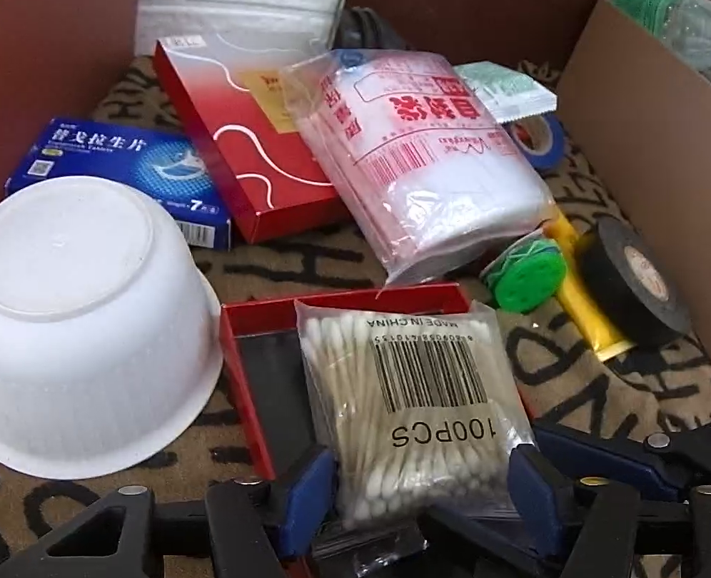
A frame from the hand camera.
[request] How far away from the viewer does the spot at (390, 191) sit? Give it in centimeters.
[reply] 20.4 centimeters
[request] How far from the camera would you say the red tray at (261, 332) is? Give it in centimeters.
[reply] 19.5 centimeters
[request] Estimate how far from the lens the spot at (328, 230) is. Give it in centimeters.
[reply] 24.9 centimeters
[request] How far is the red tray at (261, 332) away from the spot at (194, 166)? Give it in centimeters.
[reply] 8.9 centimeters
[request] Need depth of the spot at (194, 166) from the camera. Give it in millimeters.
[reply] 231 millimeters
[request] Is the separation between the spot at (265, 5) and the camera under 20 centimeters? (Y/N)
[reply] N
